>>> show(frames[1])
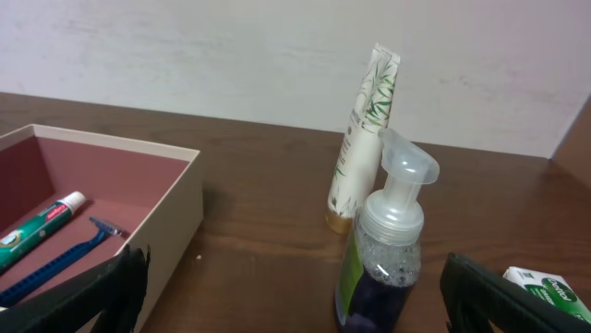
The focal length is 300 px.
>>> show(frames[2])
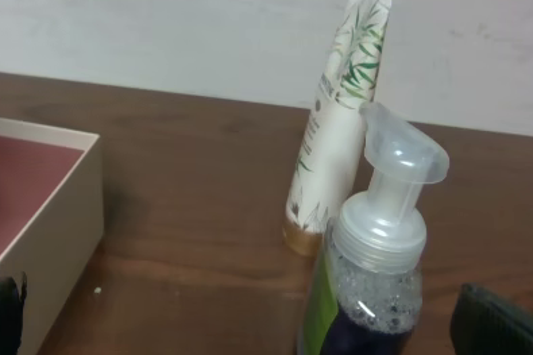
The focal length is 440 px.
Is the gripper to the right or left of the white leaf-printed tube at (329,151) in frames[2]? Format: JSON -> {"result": "left"}
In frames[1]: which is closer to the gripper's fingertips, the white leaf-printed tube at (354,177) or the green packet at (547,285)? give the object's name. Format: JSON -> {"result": "white leaf-printed tube"}
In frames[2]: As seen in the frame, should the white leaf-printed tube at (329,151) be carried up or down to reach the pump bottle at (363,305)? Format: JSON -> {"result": "down"}
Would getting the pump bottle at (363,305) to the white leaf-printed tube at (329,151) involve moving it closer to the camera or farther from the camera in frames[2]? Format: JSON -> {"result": "farther"}
